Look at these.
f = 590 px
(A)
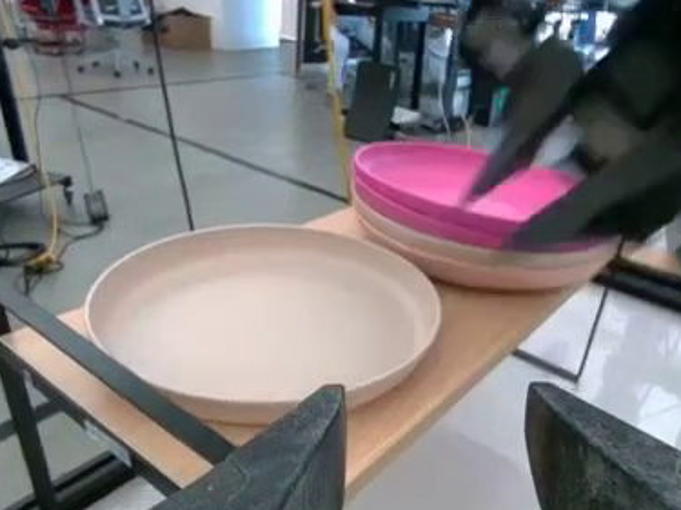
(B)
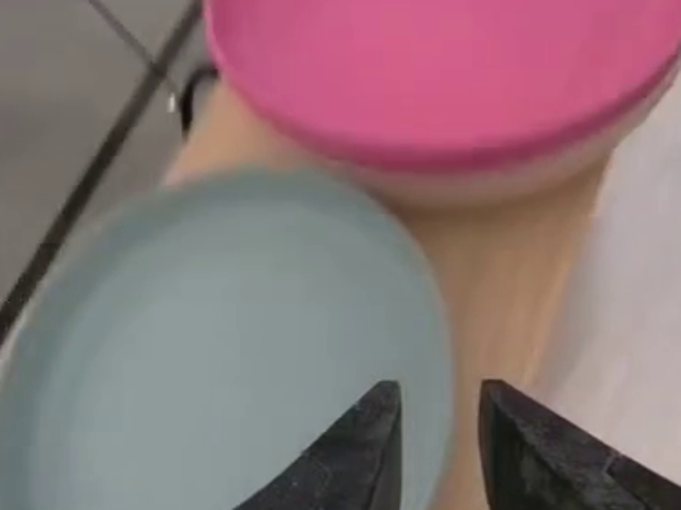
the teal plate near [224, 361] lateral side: left
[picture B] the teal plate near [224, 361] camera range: 23.7 centimeters
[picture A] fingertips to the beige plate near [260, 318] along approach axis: 22.3 centimeters
